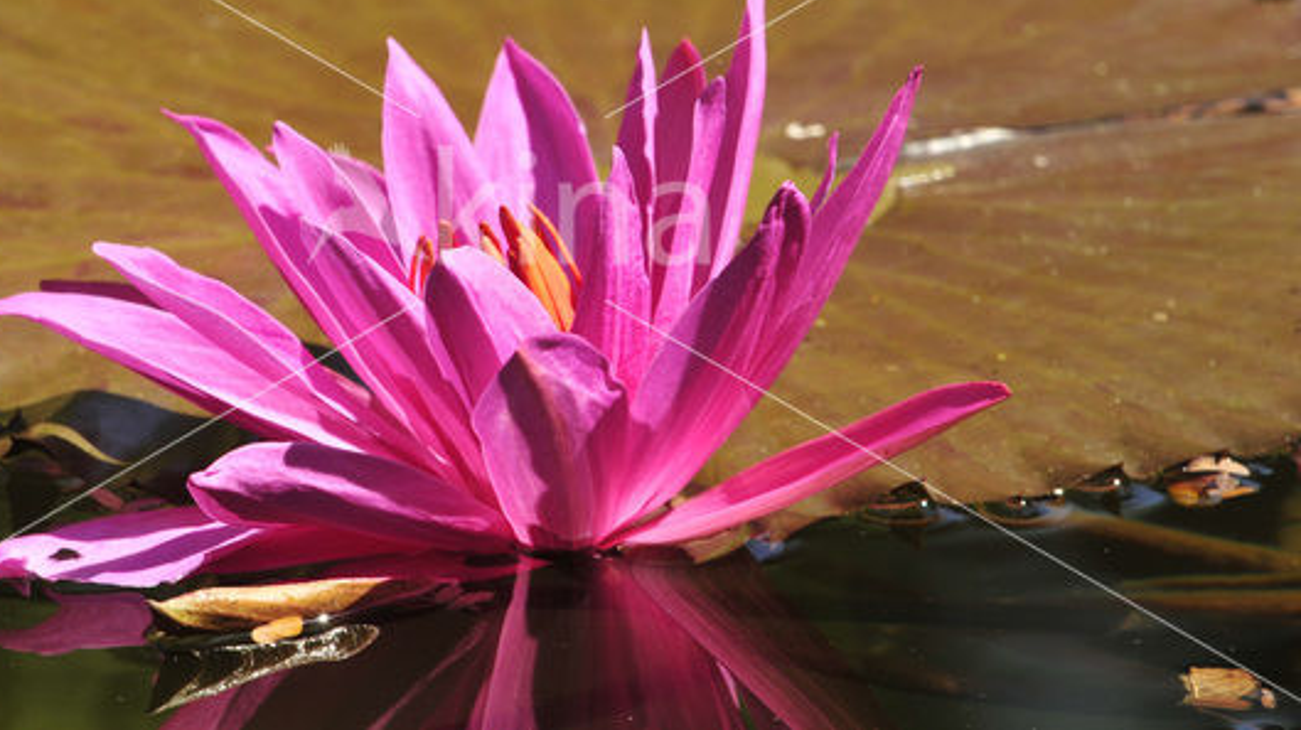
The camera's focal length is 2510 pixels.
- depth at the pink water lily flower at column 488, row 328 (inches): 15
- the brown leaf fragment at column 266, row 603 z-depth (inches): 15
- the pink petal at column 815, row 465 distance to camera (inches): 15
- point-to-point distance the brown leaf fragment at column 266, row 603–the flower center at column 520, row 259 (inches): 3
